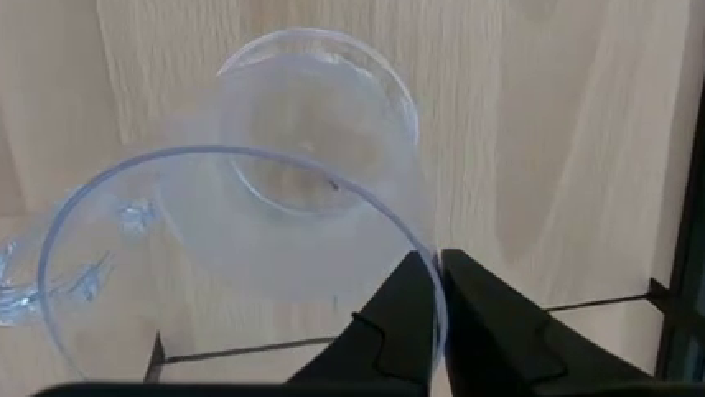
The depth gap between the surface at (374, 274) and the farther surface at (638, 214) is 1.6 inches.
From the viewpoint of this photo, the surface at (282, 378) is 8.4 inches away.
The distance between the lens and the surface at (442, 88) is 7.0 inches.
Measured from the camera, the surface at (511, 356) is 2.5 inches away.
